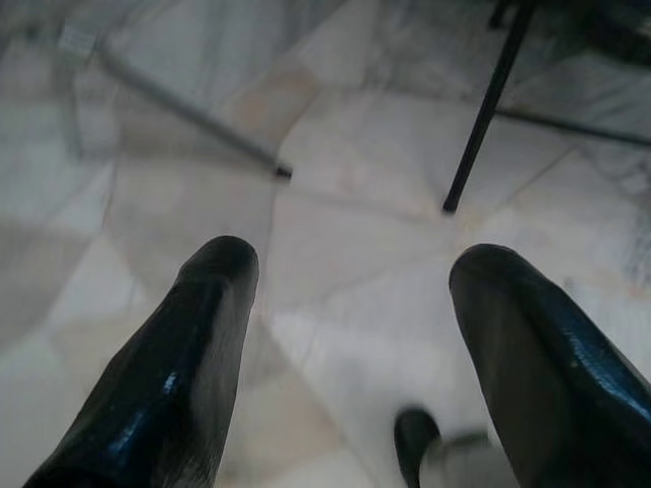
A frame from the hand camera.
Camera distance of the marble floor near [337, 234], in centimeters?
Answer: around 68.7 centimeters
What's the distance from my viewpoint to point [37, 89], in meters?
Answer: around 0.862 meters
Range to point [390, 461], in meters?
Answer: around 0.571 meters
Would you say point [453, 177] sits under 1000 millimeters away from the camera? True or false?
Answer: true
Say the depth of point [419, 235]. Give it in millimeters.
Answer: around 675 millimeters
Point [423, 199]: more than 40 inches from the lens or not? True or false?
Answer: false
